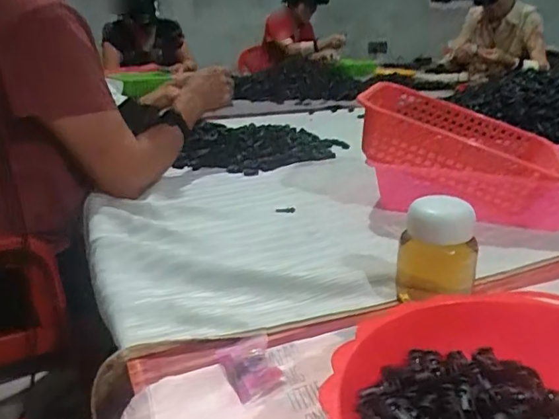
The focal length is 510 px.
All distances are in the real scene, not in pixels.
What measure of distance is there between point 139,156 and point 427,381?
63.6 cm

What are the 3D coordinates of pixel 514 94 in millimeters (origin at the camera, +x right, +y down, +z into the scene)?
(529, -260, 1140)

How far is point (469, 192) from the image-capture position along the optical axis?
2.256ft

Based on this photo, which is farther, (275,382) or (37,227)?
(37,227)

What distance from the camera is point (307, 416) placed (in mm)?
379

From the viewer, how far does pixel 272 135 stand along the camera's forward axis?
98.9 centimetres

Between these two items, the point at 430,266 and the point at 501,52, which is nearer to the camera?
the point at 430,266

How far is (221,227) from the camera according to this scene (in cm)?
71.0

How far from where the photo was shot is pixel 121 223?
724 mm

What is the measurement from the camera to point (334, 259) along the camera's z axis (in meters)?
0.594

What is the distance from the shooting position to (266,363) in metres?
0.417

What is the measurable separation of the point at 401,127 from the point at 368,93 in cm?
12.0

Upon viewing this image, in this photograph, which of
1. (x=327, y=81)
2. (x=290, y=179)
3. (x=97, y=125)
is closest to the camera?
(x=97, y=125)

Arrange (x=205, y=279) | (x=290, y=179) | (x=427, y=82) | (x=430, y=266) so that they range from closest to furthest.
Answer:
(x=430, y=266), (x=205, y=279), (x=290, y=179), (x=427, y=82)

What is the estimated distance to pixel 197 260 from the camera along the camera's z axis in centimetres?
58.1

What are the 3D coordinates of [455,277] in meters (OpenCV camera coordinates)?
(0.175, 0.068, 0.505)

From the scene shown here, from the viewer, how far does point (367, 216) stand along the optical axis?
74.6 cm

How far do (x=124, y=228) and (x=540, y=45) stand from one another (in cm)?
186.7

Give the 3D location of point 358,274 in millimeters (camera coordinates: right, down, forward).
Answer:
(84, 69, 545)

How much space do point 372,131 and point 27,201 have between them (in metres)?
0.527

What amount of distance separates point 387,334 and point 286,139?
2.184 feet

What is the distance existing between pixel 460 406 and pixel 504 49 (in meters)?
2.043

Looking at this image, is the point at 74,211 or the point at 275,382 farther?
the point at 74,211
